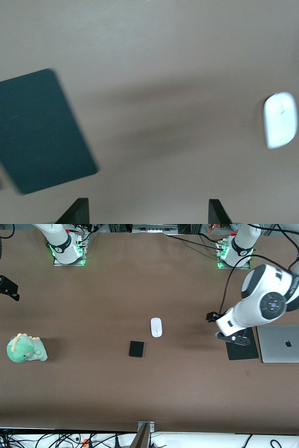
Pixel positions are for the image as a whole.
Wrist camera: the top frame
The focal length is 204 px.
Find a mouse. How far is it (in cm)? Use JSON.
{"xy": [280, 119], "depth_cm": 39.8}
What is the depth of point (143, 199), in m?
0.442
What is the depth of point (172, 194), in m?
0.448
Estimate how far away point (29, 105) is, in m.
0.343
